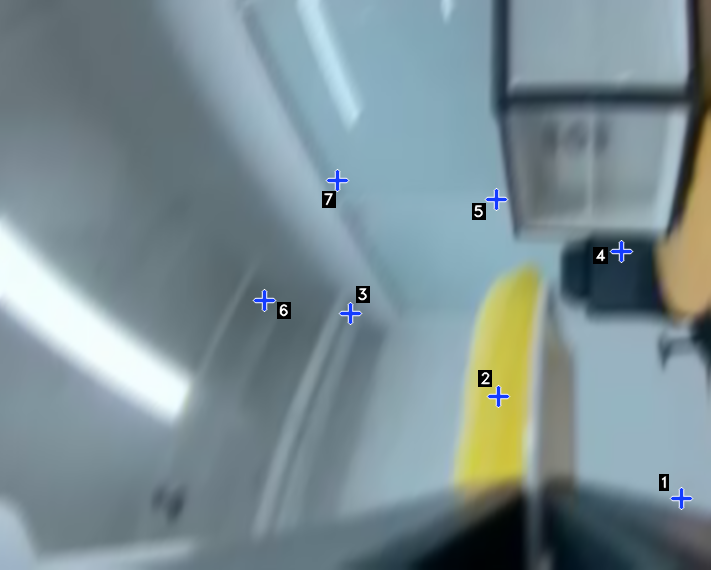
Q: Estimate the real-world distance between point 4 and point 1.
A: About 1.48 m apart.
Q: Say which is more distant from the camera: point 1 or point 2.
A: Point 1 sits farther back.
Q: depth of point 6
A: The depth is 3.33 m.
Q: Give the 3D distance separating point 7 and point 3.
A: About 1.22 m apart.
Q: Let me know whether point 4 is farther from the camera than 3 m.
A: No
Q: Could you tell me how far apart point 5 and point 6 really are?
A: Straight line: 2.13 m.
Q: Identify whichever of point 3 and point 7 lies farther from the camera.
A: It's point 3.
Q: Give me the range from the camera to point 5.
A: That's 1.81 m.
